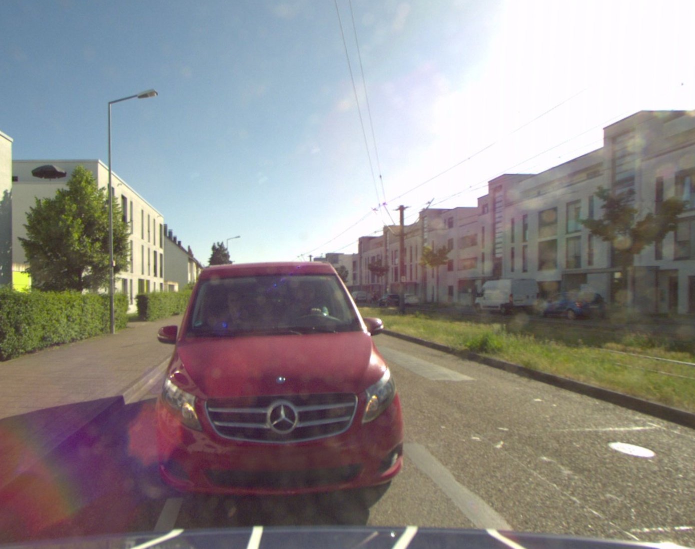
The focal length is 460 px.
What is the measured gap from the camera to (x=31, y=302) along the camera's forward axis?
9320 millimetres

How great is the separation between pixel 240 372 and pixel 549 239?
43.7m

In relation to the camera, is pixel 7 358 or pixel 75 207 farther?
pixel 75 207

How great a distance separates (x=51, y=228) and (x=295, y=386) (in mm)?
15195

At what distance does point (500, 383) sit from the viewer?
27.4ft

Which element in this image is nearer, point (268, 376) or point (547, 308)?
point (268, 376)

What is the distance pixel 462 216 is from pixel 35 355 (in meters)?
57.8

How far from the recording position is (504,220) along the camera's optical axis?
4965 centimetres

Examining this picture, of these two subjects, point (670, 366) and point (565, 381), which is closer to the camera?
point (565, 381)

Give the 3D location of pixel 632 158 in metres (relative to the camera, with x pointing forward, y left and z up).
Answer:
(37.24, -19.14, 7.96)

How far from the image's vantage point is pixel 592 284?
38249 millimetres

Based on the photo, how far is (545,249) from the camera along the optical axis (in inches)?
1748

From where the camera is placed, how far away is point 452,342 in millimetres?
12225

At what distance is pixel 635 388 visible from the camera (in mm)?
7021

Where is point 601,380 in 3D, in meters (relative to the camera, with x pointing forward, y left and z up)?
(7.78, -3.70, -1.64)

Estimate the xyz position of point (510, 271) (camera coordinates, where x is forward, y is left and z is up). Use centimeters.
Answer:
(4882, -1499, 10)

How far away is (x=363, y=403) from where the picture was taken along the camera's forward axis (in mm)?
3244

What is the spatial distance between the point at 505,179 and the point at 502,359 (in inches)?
1687

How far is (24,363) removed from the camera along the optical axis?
8.80 meters

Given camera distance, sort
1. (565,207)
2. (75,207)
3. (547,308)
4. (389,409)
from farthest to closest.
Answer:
(565,207) > (547,308) > (75,207) > (389,409)

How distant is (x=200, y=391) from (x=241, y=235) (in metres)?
55.5

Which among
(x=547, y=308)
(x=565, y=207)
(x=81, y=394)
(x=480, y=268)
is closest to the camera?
(x=81, y=394)

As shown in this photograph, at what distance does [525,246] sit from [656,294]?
16.5 m
